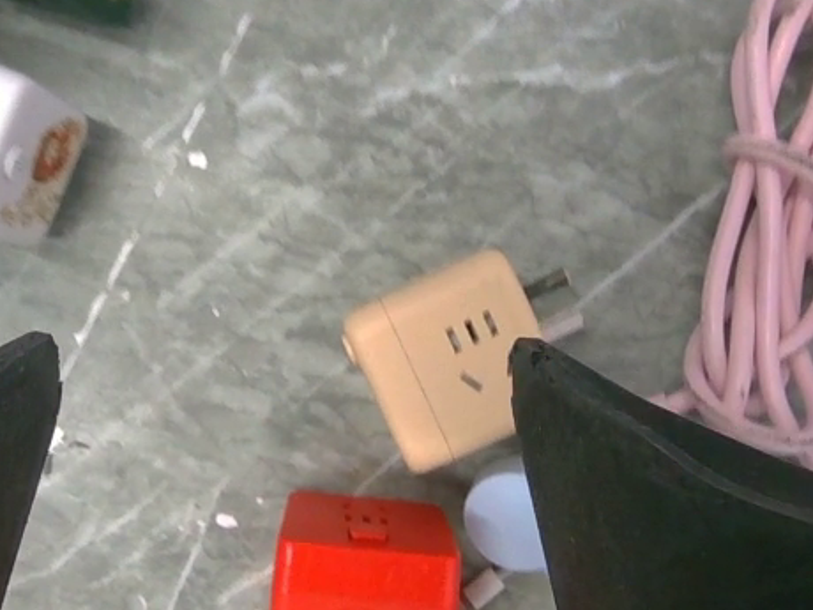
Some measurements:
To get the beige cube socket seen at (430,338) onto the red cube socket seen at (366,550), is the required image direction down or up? Down
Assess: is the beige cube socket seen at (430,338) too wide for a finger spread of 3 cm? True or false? True
